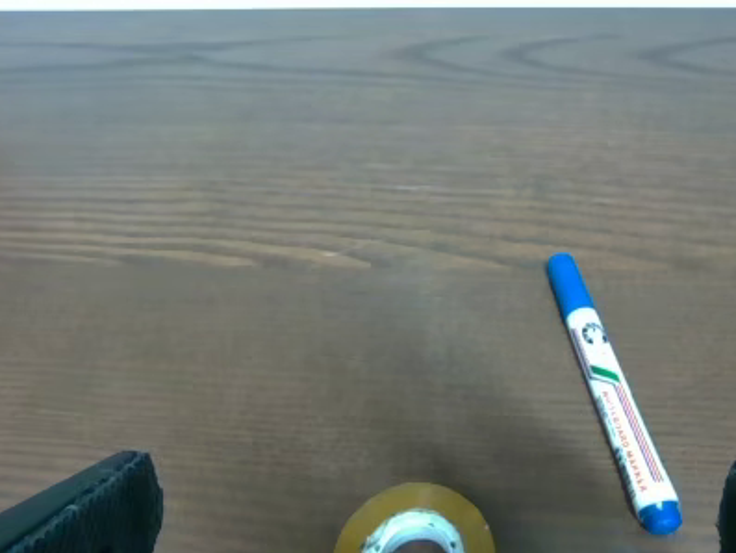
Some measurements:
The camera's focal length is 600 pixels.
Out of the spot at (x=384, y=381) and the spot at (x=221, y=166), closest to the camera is the spot at (x=384, y=381).
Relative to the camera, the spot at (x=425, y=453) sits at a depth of 0.248m.
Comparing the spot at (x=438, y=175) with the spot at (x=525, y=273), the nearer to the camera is the spot at (x=525, y=273).
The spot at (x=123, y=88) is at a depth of 0.496m.
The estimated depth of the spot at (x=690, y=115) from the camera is 0.400m.
